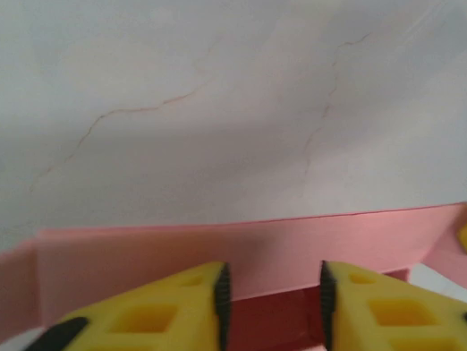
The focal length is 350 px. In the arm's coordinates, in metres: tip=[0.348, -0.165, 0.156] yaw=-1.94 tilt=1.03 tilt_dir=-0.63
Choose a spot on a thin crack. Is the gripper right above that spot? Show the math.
Thin crack: at (196, 63)
Spot straight below the gripper: (252, 289)
Error right in the image ~ -0.013 m
Error up in the image ~ 0.189 m
Image right, in the arm's axes = (cos(yaw), sin(yaw)) = (cos(-1.94), sin(-1.94)) = (-0.361, -0.933)
Image up, in the arm's axes = (-sin(yaw), cos(yaw)) = (0.933, -0.361)
Move = error right * image right + error up * image up = -0.013 * (-0.361, -0.933) + 0.189 * (0.933, -0.361) = (0.181, -0.056) m
Goal = tip + move = (0.348, -0.165) + (0.181, -0.056) = (0.529, -0.221) m
Distance to move = sqrt(0.181**2 + (-0.056)**2) = 0.189 m
Lined up (within 0.02 m)? 0.189 >= 0.02, so no
